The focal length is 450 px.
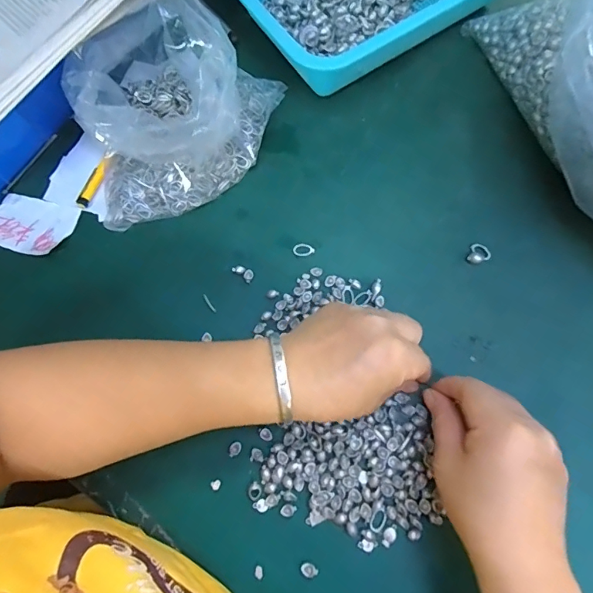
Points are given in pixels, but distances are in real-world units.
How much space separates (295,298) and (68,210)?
22.3 cm

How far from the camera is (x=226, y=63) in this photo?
1.074 ft

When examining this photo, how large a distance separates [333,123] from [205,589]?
371mm

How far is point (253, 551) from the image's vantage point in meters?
0.320

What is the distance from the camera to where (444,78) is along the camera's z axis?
1.363 ft

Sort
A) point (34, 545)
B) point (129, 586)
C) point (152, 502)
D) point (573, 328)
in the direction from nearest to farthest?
point (34, 545) → point (129, 586) → point (152, 502) → point (573, 328)

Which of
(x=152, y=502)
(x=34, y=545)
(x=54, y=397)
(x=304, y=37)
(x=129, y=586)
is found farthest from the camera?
(x=304, y=37)

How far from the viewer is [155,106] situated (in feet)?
1.229

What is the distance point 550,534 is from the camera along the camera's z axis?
257mm

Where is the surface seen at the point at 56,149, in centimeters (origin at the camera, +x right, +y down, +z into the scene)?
(-23.4, -14.3, 41.3)

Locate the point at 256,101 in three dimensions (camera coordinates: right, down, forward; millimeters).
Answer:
(-38, -181, 401)

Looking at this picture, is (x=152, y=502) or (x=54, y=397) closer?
(x=54, y=397)

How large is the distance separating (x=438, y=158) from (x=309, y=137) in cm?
11.9

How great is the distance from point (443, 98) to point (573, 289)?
203 millimetres

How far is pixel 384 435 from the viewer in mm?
334

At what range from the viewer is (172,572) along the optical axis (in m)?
0.243

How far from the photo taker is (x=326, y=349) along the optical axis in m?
0.282

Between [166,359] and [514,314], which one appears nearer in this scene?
[166,359]

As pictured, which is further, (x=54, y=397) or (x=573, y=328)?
(x=573, y=328)

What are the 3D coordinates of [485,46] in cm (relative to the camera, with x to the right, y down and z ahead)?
(17.7, -23.6, 41.2)

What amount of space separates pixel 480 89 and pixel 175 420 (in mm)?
387

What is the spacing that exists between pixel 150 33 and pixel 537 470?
0.429 m

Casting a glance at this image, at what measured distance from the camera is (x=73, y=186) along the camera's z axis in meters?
0.398
